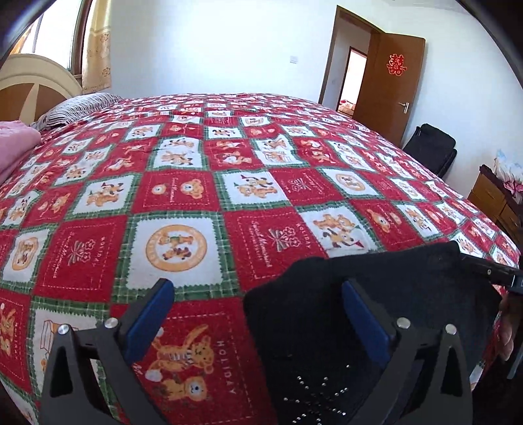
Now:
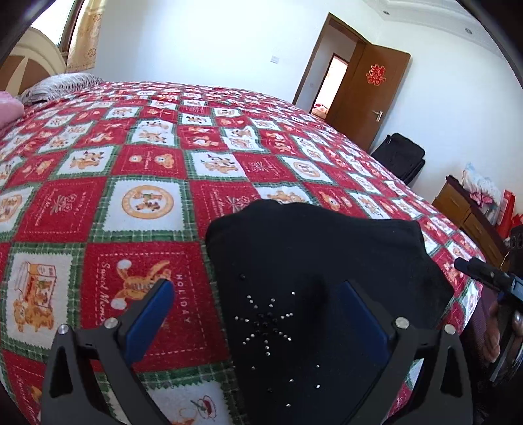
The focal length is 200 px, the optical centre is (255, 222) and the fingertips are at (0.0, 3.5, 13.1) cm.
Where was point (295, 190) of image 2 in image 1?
[343, 211]
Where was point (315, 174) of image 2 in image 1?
[360, 187]
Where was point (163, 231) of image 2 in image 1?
[197, 287]
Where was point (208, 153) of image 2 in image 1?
[241, 173]
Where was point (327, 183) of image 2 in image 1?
[373, 196]
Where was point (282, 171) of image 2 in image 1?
[325, 187]
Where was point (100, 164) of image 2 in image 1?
[119, 199]
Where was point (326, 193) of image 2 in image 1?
[375, 211]
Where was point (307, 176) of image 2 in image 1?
[352, 191]
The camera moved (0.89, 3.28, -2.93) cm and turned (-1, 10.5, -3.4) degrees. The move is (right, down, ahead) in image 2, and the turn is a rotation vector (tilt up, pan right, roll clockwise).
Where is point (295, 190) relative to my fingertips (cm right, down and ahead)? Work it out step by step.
Match in image 1: (343, 211)
Lens distortion: small
With the camera's turn undone = (343, 211) rotated by (1, -10.5, 3.4) degrees = (303, 212)
Parallax in y = 212 - 190 = 22 px
Pixels from centre = 212 - 222 = -10 px
Depth = (focal length * move down - pixels from centre * move ahead) / parallax = (200 * 3.28 - (-10) * (-2.93)) / 22 = (656 - 29.3) / 22 = 626.7 / 22 = 28.5 cm
Right of the camera: about 5.9 cm
Down from the camera: about -4.7 cm
From the fingertips = (right, down, depth) - fingertips = (5.9, -4.7, 28.5) - (0.0, 3.5, 13.1) = (5.9, -8.2, 15.4) cm
Is that point where the fingertips would close? no
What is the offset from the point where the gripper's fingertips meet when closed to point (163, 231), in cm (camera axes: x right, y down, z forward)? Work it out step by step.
Match in image 1: (197, 287)
Lens distortion: small
With the camera's turn undone = (197, 287) rotated by (1, -10.5, 3.4) degrees = (151, 283)
Parallax in y = 283 - 231 = 52 px
Pixels from centre = 283 - 222 = 61 px
Depth = (focal length * move down - pixels from centre * move ahead) / parallax = (200 * 3.28 - 61 * (-2.93)) / 52 = (656 - (-178.73)) / 52 = 834.73 / 52 = 16.1 cm
Right of the camera: about -8.0 cm
Down from the camera: about 0.8 cm
From the fingertips = (right, down, depth) - fingertips = (-8.0, 0.8, 16.1) - (0.0, 3.5, 13.1) = (-8.0, -2.7, 3.0) cm
Is that point where the fingertips would close? no
